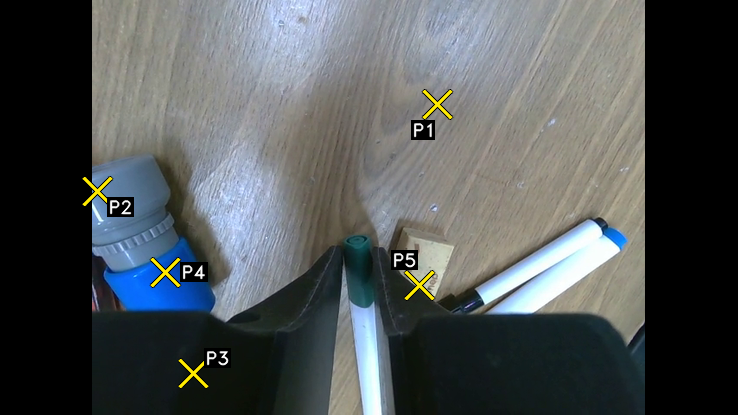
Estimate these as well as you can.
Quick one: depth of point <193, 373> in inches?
1.2 inches
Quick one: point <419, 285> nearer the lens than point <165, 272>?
no
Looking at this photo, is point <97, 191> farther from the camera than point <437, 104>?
no
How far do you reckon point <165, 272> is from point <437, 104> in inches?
4.7 inches
